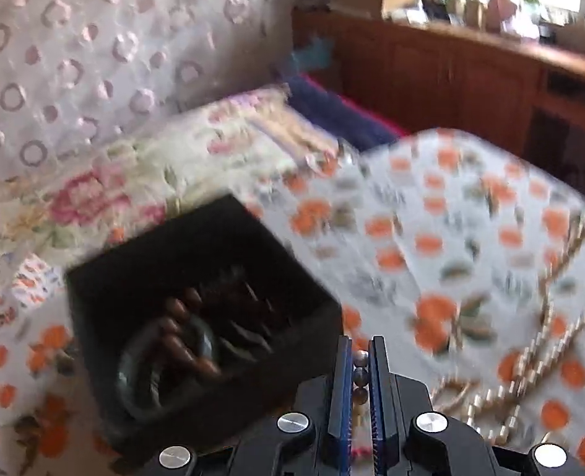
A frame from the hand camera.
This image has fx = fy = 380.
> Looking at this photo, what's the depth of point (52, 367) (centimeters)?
22.5 centimeters.
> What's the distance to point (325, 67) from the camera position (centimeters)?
175.6 centimeters.
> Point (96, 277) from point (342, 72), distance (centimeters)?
184.6 centimeters.
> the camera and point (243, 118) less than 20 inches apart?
No.
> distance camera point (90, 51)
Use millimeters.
1530 millimeters.
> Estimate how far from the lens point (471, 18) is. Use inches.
52.8 inches.
